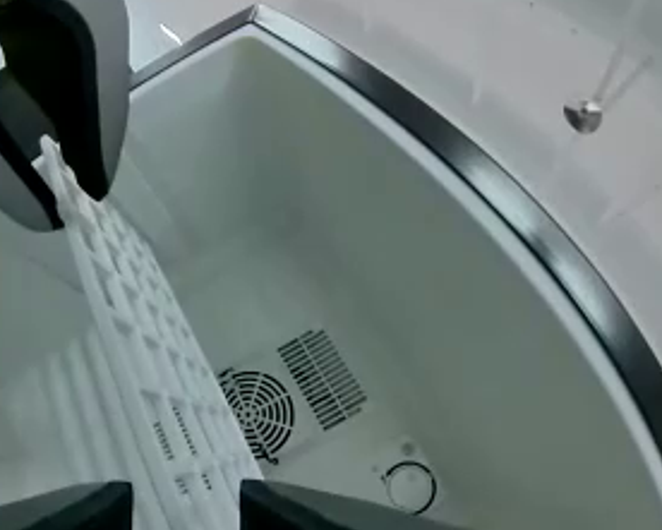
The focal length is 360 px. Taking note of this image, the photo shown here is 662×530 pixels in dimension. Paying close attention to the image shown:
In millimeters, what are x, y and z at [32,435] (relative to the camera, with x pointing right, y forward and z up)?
(-301, 267, -182)

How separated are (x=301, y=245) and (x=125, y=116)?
0.26 m

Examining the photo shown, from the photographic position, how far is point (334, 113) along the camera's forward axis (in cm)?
20.7

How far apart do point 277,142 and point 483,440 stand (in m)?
0.26

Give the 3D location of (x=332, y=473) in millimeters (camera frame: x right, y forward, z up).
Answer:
(10, 291, -176)

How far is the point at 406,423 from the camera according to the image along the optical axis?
313mm

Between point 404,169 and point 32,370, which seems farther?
point 32,370

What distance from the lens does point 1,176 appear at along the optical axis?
9.3 cm

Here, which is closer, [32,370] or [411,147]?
[411,147]

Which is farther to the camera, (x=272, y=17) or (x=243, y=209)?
(x=243, y=209)

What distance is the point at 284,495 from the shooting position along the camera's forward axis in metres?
0.08

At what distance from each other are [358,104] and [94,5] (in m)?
0.13

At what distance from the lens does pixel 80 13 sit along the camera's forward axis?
96 millimetres

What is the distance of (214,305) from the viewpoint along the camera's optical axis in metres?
0.36

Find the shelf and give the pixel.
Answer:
[145, 341]

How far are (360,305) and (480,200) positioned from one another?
199 millimetres

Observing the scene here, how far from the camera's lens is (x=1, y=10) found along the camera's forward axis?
0.08 meters

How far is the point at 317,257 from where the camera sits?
37.5cm
